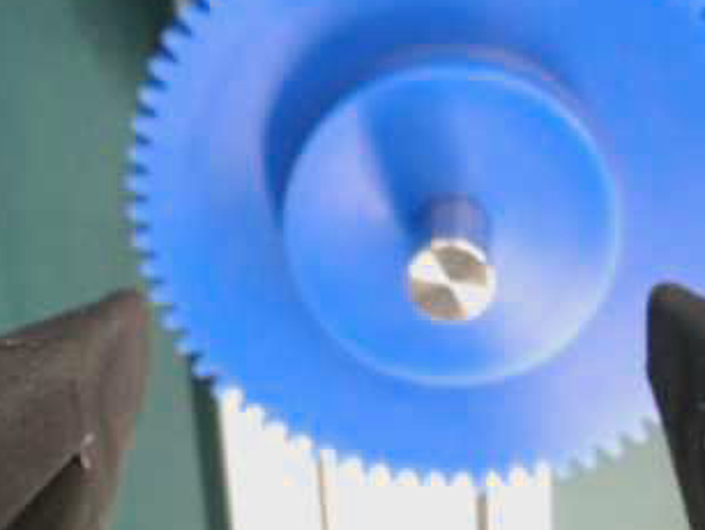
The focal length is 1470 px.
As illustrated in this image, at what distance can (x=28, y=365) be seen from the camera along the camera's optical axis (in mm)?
137

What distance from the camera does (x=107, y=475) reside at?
158 millimetres

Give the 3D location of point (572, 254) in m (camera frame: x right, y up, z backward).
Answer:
(0.033, 0.002, -0.220)

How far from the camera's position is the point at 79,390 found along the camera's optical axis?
0.481 feet

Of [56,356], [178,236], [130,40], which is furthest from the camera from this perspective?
[130,40]

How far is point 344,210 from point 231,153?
2.1cm

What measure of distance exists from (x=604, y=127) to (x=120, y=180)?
0.353ft

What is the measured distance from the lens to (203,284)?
0.771 feet

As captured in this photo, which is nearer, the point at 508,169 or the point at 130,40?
the point at 508,169

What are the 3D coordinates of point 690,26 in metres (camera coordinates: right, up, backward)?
(0.050, 0.035, -0.213)

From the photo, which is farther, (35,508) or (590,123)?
(590,123)

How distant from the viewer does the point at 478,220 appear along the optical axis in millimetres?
210

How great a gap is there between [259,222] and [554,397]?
0.056m

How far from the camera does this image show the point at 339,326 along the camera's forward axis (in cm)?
22.6

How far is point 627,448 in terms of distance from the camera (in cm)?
30.2

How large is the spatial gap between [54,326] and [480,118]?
0.082 m

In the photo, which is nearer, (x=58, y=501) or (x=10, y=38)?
(x=58, y=501)

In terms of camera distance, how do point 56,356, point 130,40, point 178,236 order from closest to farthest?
point 56,356 → point 178,236 → point 130,40

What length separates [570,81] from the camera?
0.217 meters

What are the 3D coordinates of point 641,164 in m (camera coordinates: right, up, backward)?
(0.044, 0.015, -0.221)

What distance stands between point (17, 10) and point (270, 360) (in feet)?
0.287

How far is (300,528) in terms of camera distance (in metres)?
0.294

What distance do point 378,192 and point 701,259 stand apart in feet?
0.172
